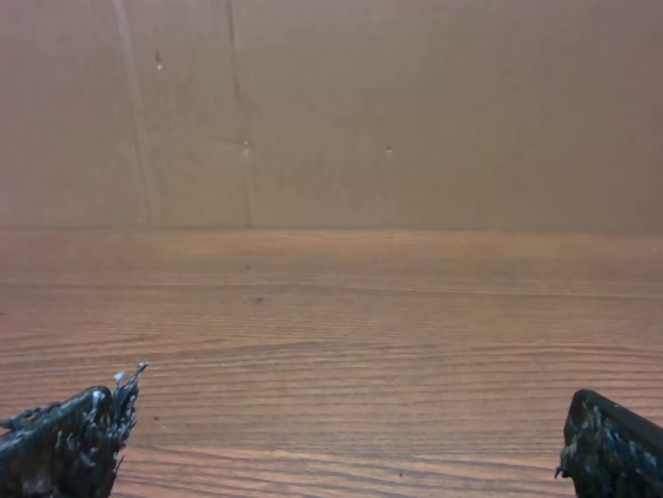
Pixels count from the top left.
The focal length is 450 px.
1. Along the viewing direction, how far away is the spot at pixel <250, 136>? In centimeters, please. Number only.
59.7
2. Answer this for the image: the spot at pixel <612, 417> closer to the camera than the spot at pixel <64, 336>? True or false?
True.
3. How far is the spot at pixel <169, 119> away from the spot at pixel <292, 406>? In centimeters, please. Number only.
43.0
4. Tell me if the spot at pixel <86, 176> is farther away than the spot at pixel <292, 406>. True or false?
True.
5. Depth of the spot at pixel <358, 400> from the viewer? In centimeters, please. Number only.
34.1
